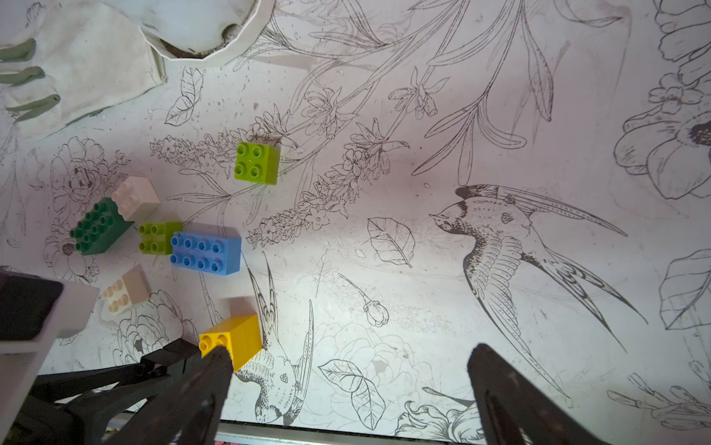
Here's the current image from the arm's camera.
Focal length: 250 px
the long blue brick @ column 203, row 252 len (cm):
6.7
